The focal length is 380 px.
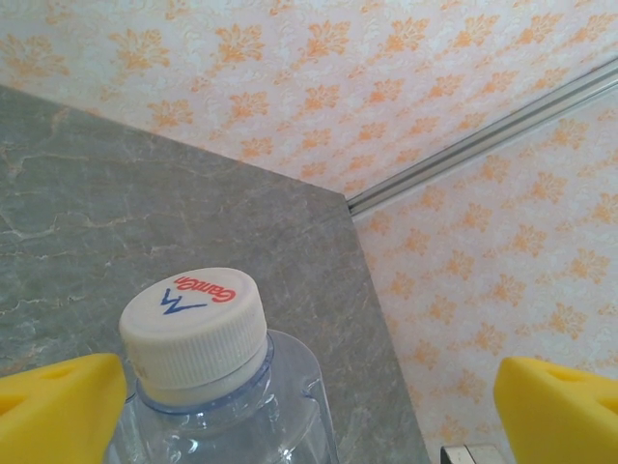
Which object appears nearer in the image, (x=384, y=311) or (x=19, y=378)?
(x=19, y=378)

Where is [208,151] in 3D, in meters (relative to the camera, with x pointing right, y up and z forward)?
(-0.134, 0.114, 0.530)

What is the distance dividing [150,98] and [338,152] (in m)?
0.319

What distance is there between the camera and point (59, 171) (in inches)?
13.87

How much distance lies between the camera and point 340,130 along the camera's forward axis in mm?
579

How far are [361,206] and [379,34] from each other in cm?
44.7

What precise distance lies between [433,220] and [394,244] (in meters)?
0.094

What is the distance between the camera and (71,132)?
1.239 ft

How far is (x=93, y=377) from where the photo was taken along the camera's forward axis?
0.269ft

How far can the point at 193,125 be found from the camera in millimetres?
476

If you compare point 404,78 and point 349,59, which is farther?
point 404,78

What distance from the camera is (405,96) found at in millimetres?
540

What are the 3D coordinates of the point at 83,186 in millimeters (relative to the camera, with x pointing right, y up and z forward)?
(-214, 45, 365)

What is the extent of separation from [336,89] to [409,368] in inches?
21.65

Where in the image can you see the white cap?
(193, 327)

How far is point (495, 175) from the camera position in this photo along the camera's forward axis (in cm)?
69.2

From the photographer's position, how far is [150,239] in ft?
1.313

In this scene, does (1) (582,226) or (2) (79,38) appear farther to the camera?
(1) (582,226)
